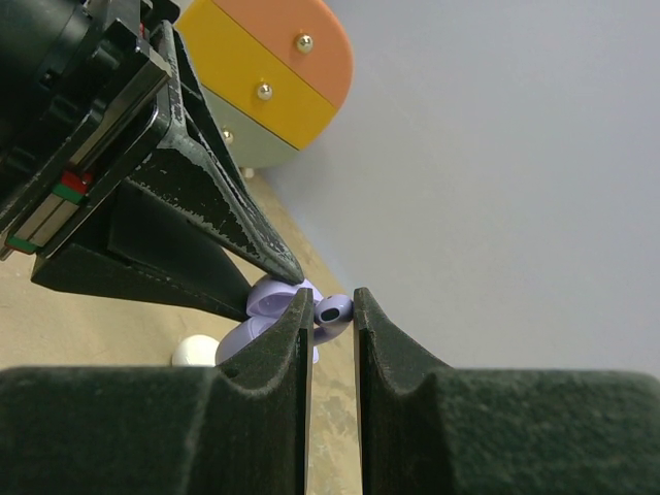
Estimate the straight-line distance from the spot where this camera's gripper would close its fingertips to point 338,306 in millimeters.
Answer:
7

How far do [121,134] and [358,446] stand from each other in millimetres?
400

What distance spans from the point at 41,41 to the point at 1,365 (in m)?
0.211

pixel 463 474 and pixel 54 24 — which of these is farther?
pixel 54 24

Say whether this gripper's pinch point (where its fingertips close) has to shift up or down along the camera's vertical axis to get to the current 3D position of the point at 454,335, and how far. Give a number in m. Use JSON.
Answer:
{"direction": "down", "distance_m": 0.107}

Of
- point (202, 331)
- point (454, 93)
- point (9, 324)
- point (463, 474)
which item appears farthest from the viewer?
point (454, 93)

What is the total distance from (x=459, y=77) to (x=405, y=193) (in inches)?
7.03

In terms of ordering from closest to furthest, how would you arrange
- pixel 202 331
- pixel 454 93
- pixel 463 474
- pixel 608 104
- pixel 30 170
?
pixel 463 474
pixel 30 170
pixel 202 331
pixel 608 104
pixel 454 93

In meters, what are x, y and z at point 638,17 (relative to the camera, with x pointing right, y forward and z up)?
(0.364, 0.484, 0.285)

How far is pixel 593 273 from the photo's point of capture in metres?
0.522

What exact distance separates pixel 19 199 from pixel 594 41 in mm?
622

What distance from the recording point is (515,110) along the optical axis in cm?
54.6

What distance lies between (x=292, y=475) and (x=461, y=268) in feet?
1.790

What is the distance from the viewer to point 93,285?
0.133 meters

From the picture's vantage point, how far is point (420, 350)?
0.089 m

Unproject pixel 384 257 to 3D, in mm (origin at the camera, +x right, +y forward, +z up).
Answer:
(74, 636, -7)

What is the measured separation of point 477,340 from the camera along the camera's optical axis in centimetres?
58.6

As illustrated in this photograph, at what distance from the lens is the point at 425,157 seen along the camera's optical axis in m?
0.600

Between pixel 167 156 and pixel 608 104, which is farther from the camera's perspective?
pixel 608 104

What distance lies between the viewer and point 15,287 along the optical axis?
267 mm

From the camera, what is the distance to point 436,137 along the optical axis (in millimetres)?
591

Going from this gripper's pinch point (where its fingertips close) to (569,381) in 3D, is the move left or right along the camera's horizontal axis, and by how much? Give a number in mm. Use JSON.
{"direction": "right", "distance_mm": 21}

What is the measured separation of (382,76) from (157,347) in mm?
503

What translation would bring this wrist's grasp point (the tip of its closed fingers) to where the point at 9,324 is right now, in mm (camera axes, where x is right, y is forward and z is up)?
(-204, 101, -29)

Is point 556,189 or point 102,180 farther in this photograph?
point 556,189

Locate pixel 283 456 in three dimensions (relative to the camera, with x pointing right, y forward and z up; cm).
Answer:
(-0.9, 6.6, -3.3)

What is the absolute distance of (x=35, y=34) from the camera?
0.107 meters
